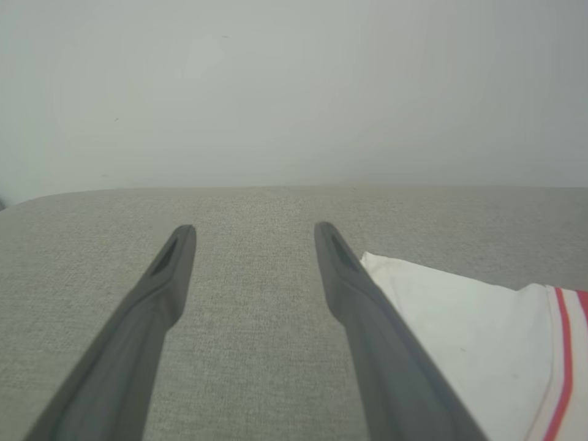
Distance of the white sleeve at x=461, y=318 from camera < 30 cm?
yes
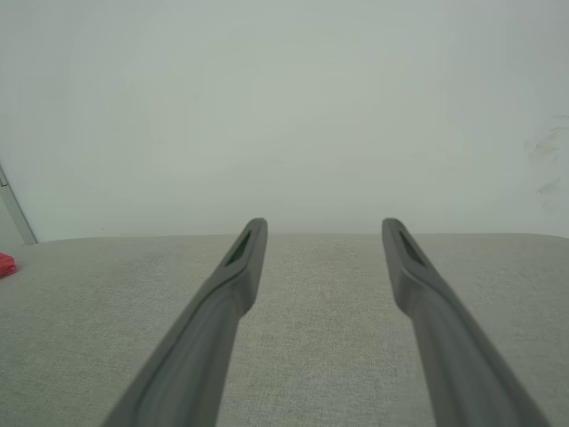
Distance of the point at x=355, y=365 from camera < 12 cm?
no
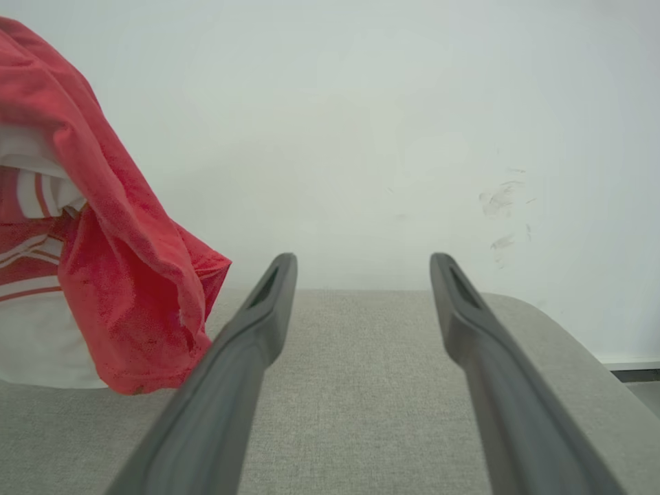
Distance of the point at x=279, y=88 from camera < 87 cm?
yes
